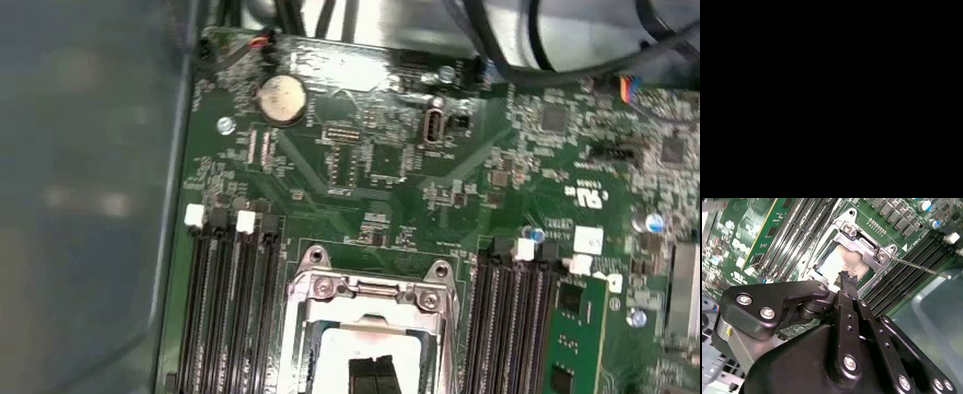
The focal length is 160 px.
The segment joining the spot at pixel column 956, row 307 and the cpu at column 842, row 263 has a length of 12 centimetres.
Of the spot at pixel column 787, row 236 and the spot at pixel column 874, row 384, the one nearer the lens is the spot at pixel column 874, row 384.
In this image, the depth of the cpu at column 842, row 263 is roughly 17 centimetres.
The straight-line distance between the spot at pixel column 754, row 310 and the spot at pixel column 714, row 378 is 15 centimetres.
